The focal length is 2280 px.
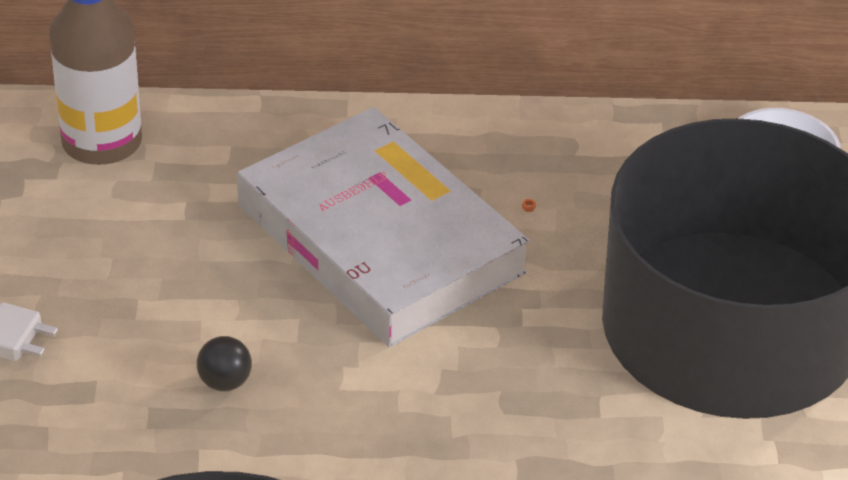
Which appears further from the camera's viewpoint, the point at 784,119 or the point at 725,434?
the point at 784,119

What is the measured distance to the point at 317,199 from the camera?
5.707 feet

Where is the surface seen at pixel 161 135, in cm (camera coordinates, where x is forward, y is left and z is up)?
(184.2, 21.2, 8.4)

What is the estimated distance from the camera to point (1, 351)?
1650mm

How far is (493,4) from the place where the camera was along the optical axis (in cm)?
219.3

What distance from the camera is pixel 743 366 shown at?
1594 millimetres

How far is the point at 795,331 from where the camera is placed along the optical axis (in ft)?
5.158

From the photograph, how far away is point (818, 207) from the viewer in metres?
1.716

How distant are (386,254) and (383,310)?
0.189 ft

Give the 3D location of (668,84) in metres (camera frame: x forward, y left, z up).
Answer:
(2.260, -0.242, 0.154)

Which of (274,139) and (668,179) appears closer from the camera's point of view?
(668,179)

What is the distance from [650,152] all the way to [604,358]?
0.156 meters

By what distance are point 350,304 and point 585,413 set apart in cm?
19.7

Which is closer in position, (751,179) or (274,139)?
(751,179)

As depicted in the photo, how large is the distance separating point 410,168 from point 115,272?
0.241m

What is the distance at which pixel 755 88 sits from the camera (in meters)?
2.263

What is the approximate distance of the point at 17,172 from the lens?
1804 mm
